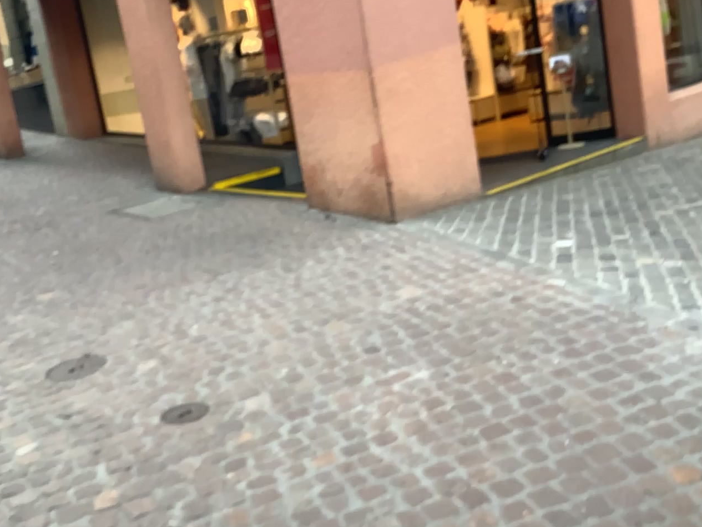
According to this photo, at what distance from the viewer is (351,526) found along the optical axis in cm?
265

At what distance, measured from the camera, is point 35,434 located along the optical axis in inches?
142

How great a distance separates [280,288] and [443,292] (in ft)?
3.19

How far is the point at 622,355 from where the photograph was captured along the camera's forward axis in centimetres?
348

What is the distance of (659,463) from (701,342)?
92 centimetres

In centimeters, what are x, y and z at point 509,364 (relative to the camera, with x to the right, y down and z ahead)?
(62, 39, 356)

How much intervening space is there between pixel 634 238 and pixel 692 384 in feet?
6.40

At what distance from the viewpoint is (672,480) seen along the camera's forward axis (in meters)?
2.62

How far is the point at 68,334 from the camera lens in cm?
474

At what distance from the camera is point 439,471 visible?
287cm

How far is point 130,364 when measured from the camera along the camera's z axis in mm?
4199

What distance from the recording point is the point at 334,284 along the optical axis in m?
4.90

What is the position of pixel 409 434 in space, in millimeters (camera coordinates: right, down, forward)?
(201, 586, 3132)

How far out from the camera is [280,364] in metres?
3.94

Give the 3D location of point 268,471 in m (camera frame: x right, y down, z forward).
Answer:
(-0.28, 0.70, 3.03)
